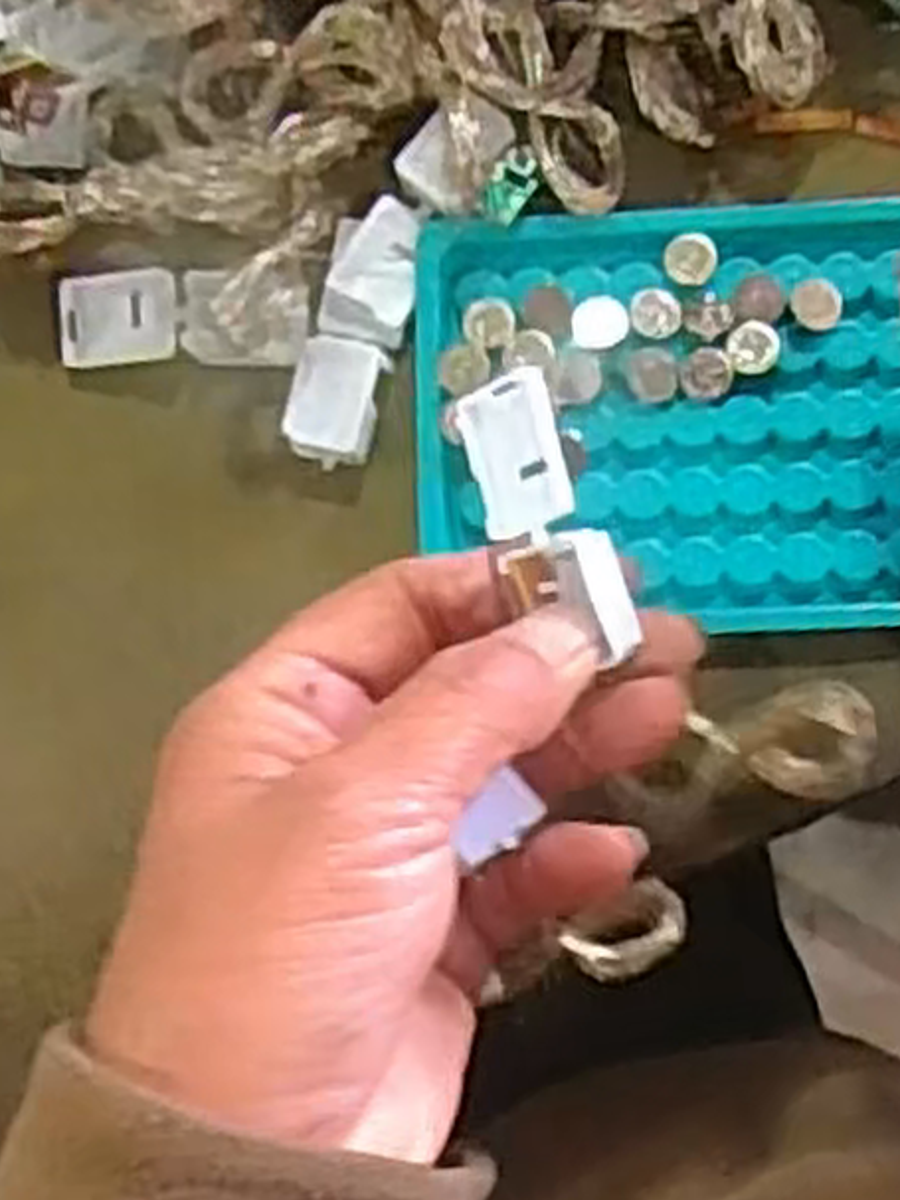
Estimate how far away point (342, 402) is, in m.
0.333
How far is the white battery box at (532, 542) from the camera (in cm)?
28.0
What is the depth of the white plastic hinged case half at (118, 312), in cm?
34.5
